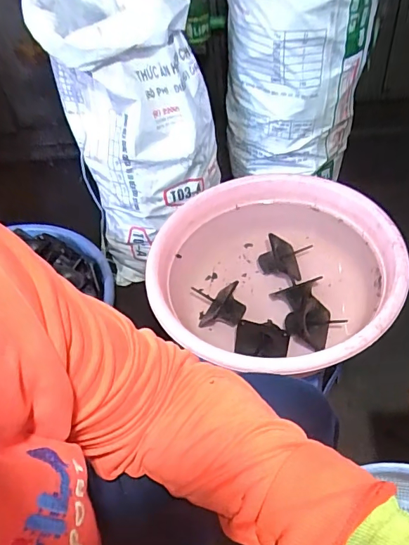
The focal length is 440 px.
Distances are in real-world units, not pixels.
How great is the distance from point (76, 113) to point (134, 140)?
0.614 feet

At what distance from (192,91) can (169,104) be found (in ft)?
0.28

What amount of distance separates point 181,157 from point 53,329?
113.3 centimetres

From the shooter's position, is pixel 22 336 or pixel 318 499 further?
pixel 318 499

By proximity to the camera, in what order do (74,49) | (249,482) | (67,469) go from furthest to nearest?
(74,49) > (249,482) > (67,469)

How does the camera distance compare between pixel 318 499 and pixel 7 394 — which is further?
pixel 318 499

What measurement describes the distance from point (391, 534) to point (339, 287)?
63.3cm

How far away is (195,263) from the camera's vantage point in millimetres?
863

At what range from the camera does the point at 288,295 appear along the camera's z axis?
2.583ft

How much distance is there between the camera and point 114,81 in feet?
4.07

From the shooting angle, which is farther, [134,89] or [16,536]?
[134,89]

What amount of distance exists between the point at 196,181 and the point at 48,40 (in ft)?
1.58

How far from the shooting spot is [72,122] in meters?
1.34

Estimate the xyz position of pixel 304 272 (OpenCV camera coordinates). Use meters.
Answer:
(0.197, 0.007, 0.864)

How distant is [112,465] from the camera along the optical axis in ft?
1.09

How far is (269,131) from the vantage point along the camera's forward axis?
4.745ft

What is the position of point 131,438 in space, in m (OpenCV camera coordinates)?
(-0.054, 0.124, 0.312)

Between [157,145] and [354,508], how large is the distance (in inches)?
46.31

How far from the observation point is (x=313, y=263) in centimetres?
86.3

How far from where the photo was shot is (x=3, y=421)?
197mm

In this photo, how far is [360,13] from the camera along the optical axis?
129.6 centimetres

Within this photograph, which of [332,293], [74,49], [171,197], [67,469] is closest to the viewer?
[67,469]

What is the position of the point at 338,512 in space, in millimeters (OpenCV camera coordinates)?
(80, 143, 236)
